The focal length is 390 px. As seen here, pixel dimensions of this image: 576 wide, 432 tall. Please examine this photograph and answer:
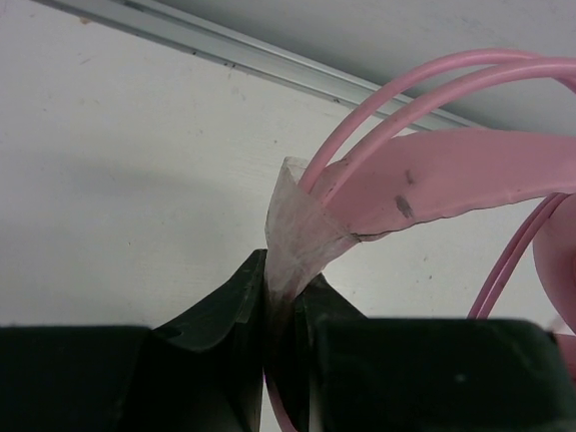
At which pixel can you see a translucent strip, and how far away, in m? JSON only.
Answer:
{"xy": [295, 231], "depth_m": 0.104}

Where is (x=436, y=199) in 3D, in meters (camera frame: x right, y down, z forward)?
(0.036, -0.004, 0.096)

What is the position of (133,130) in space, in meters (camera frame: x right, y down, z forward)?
(-0.156, -0.086, 0.395)

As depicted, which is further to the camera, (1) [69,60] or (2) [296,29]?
(2) [296,29]

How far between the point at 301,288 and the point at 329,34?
1.496 feet

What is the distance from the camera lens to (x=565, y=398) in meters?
0.031

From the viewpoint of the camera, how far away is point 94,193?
0.375m

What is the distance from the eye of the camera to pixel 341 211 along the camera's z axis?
10.2cm

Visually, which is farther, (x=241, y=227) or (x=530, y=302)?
(x=530, y=302)

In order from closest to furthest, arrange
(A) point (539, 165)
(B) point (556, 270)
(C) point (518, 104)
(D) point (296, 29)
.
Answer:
(A) point (539, 165), (B) point (556, 270), (D) point (296, 29), (C) point (518, 104)

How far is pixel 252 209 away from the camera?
441mm

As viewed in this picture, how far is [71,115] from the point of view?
37.3cm

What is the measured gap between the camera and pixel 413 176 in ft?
0.328

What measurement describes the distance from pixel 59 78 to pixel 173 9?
0.153 meters

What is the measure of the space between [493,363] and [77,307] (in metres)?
0.395

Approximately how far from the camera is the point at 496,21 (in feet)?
1.415

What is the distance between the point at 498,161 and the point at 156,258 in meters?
0.352

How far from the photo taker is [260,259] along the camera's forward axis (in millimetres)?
134
